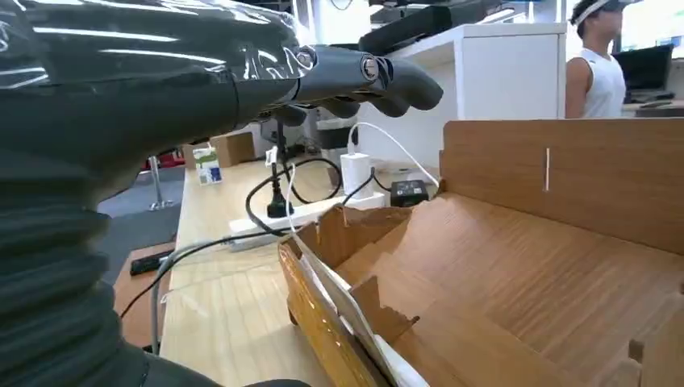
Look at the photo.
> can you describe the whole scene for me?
a black robotic hand reaches in from the left over a light wooden table, with an open brown cardboard box on the right. behind the box there's a white power strip with plugs and tangled black and white cables. in the background there's a white cabinet and a person in a white sleeveless top near a monitor.
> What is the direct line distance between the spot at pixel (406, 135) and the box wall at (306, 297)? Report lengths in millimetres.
623 mm.
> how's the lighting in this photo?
it's brightly lit, with shiny reflections on the robot arm and a washed-out bright area at the top right.
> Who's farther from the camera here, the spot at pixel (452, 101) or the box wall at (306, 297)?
The spot at pixel (452, 101).
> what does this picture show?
a black robot hand hovering over a wooden table with an open brown box and a power strip full of cables, in an office-like room.
